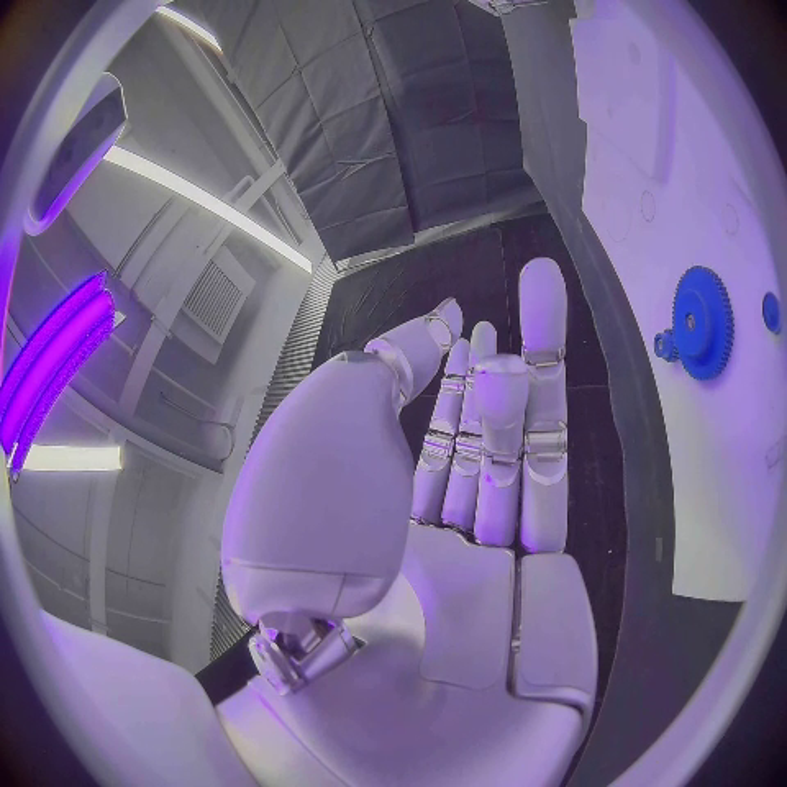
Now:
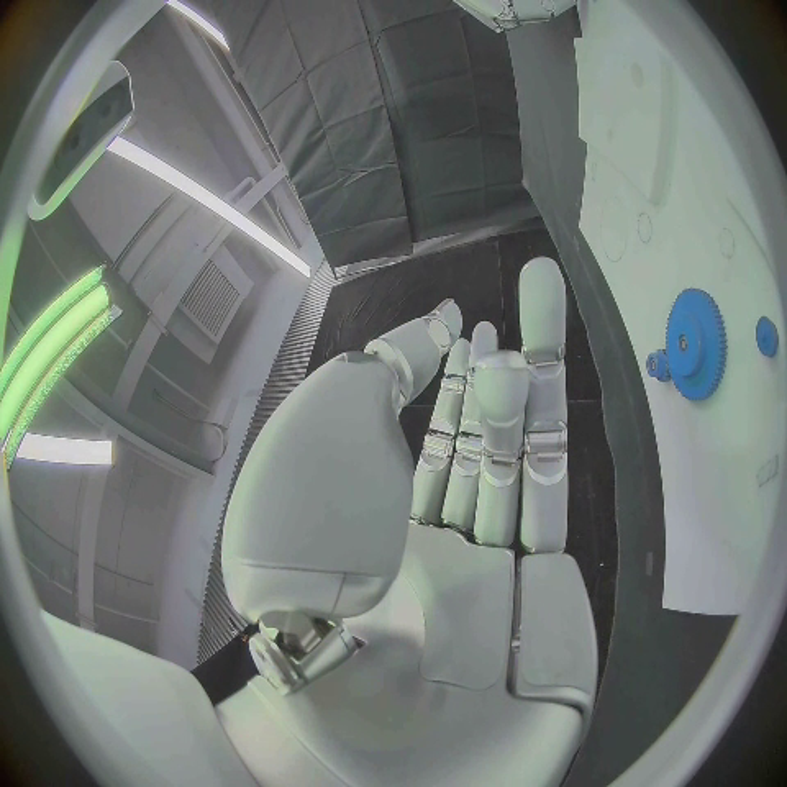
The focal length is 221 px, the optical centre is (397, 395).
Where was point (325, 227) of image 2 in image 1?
[325, 221]
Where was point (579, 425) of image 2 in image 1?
[585, 410]
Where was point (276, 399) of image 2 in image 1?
[281, 396]
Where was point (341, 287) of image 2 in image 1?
[343, 281]
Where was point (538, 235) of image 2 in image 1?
[541, 219]
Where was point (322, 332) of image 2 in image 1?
[325, 326]
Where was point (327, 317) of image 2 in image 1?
[330, 311]
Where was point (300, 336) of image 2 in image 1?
[304, 332]
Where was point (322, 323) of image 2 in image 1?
[325, 318]
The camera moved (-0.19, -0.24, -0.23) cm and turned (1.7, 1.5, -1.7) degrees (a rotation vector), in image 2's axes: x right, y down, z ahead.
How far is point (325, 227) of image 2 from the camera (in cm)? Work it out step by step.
Match in image 1: (325, 221)
Lens distortion: too large to triangulate
Depth by eye ≈ 122.1 cm
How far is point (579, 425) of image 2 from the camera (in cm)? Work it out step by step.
Match in image 1: (585, 410)
Lens distortion: too large to triangulate
Depth by eye ≈ 57.7 cm
